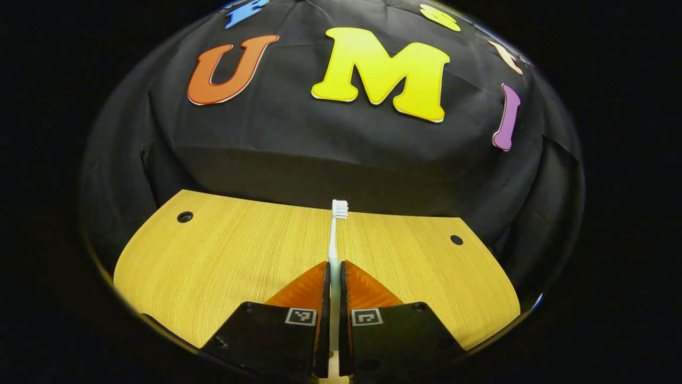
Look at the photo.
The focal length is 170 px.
How far is the spot at [347, 193] beyond the spot at [312, 230] as seen from the camera? A rough figure will do. 3 inches farther.
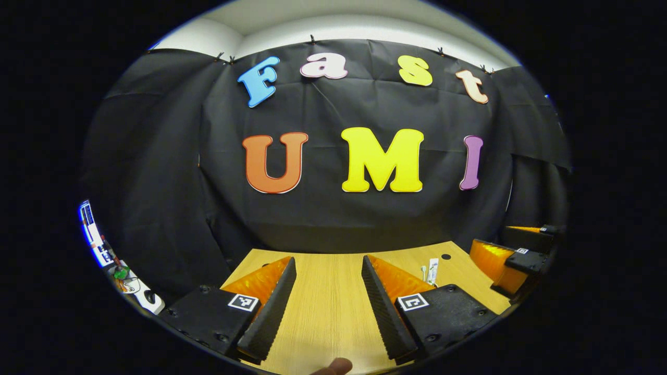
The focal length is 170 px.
How far is the spot at [359, 246] beyond the spot at [361, 313] as seen from the camera? A rough figure will do. 8 inches farther.
